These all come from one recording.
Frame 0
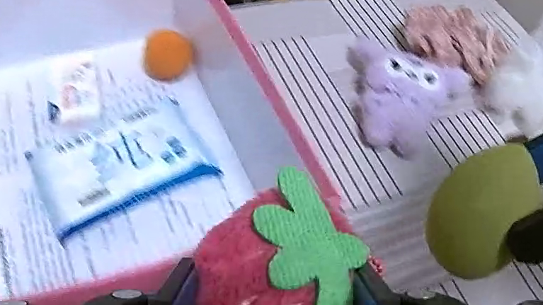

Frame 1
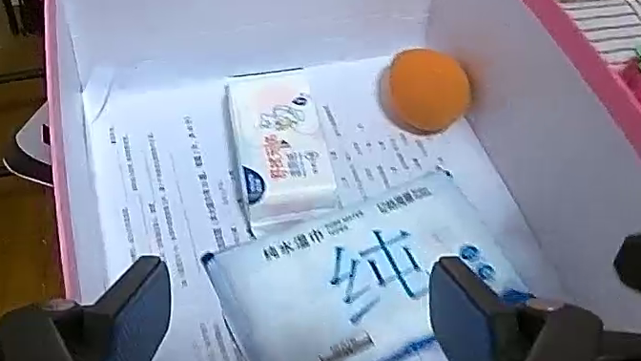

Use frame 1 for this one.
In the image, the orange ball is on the right.
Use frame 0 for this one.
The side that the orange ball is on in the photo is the left.
